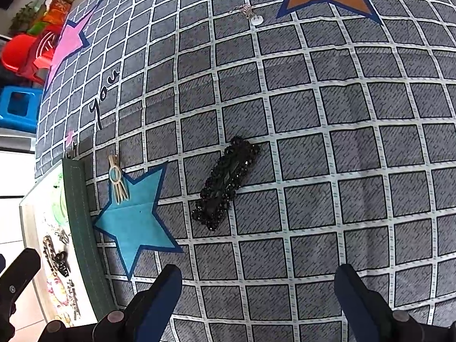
- The black beaded hair clip at pixel (227, 183) — how long is it? Measure in m. Reply in plain English.
- I'd put the black beaded hair clip at pixel (227, 183) at 0.080 m.
- Which is further into the scene, the black beaded hair clip at pixel (227, 183) or the cream hair clip at pixel (117, 177)? Reply in plain English.
- I think the cream hair clip.
- Estimate, in the real 3D scene, the distance from the cream hair clip at pixel (117, 177) to the small pendant at pixel (252, 15). Measure in m. Reply in plain English.
- About 0.221 m, straight-line.
